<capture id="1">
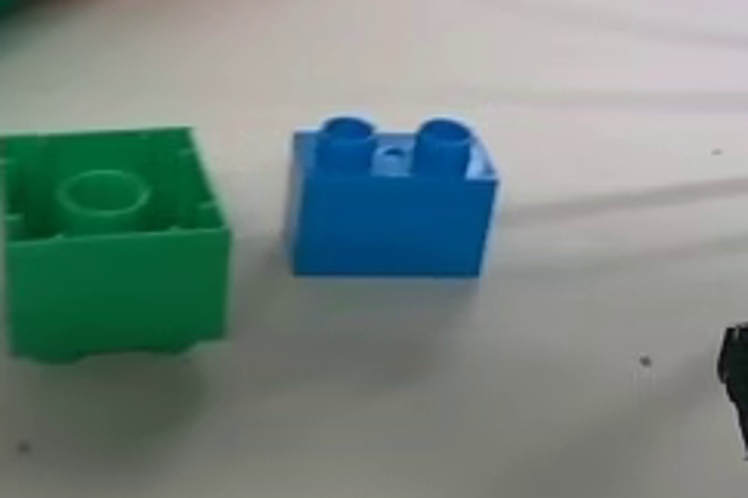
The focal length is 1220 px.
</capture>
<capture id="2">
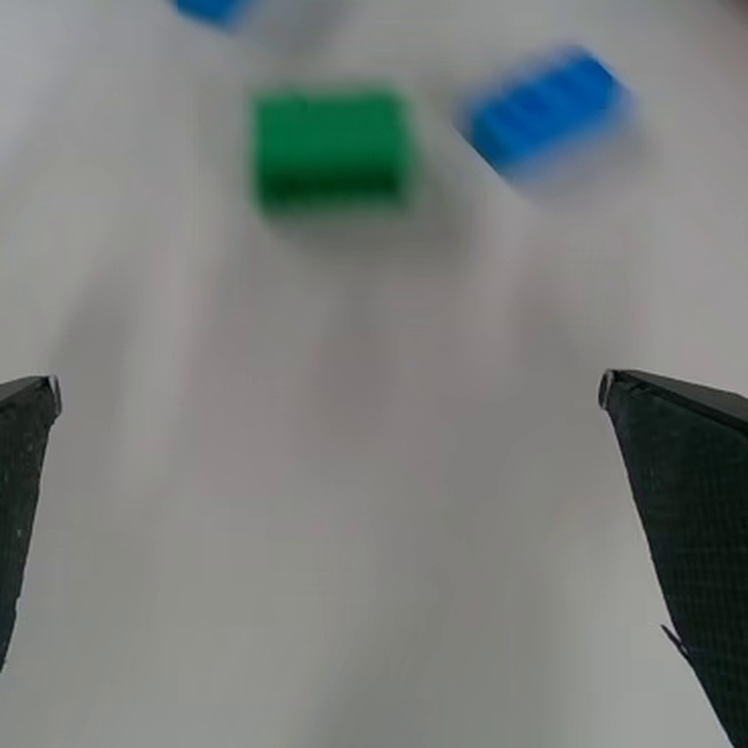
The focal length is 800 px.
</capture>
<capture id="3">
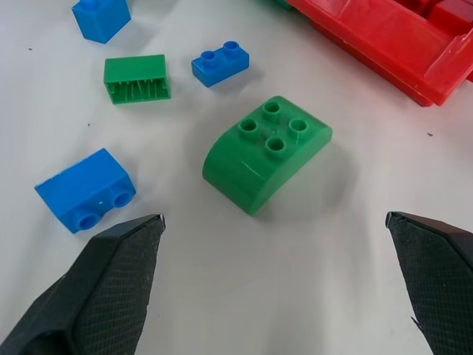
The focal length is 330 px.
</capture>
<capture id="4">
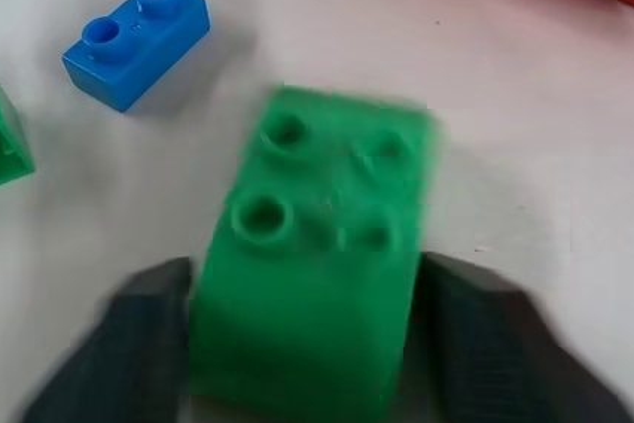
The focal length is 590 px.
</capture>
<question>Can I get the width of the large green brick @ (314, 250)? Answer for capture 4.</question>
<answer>3.2 centimetres</answer>
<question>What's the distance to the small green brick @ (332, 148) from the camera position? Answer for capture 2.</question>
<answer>16.4 centimetres</answer>
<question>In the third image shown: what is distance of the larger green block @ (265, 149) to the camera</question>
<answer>14.8 centimetres</answer>
